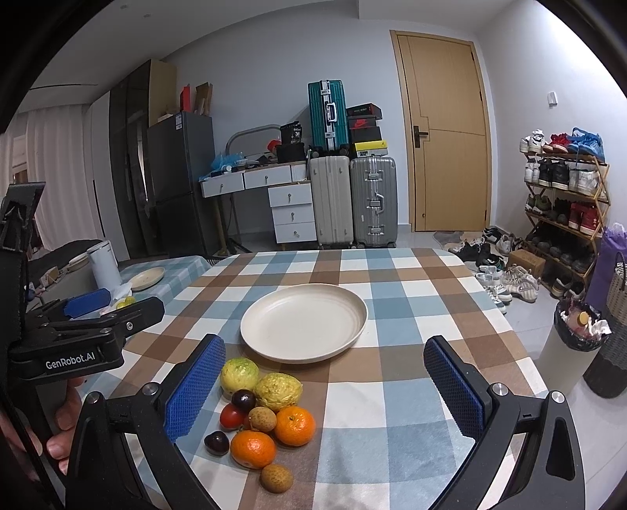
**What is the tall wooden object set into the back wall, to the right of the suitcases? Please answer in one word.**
Door

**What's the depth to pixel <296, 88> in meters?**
2.11

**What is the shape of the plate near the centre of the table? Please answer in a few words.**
Round and shallow

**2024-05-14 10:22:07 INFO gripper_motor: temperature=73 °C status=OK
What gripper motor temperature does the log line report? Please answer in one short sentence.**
The reported gripper motor temperature is 73 °C.

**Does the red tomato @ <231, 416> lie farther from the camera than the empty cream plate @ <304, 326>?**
no

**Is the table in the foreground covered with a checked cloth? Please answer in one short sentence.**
Yes, the table is covered with a checked cloth.

